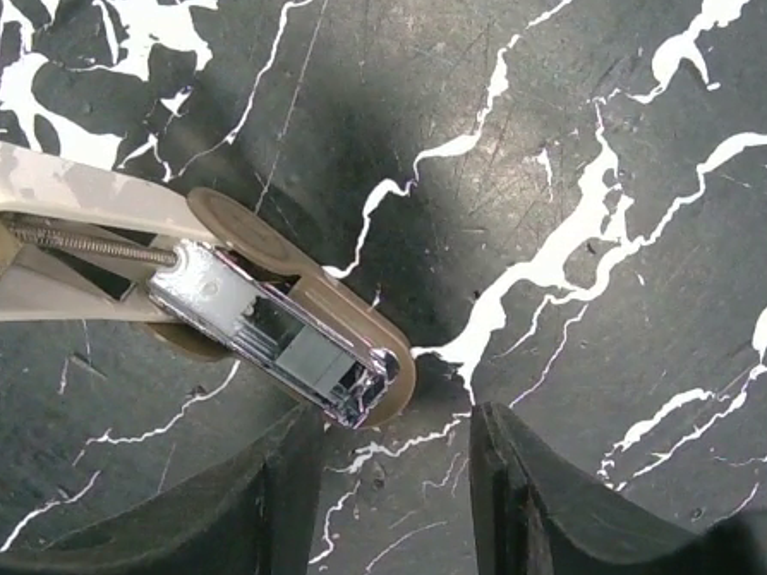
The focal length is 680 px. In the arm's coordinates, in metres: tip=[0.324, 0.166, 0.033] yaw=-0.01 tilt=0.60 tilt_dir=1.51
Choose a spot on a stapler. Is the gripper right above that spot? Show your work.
Stapler: at (4, 234)
Going straight down, the gripper lands at: (396, 395)
Error right in the picture ≈ -0.056 m
Error up in the picture ≈ 0.045 m
Picture right, in the arm's axes = (cos(yaw), sin(yaw)) = (cos(-0.01), sin(-0.01)) = (1.000, -0.010)
Picture up, in the arm's axes = (-sin(yaw), cos(yaw)) = (0.010, 1.000)
Move = error right * picture right + error up * picture up = -0.056 * (1.000, -0.010) + 0.045 * (0.010, 1.000) = (-0.056, 0.046) m
New position = tip + move = (0.324, 0.166) + (-0.056, 0.046) = (0.268, 0.212) m
Length of the move = sqrt((-0.056)^2 + 0.046^2) = 0.072 m
Lined up (within 0.02 m)? 0.072 >= 0.02, so no
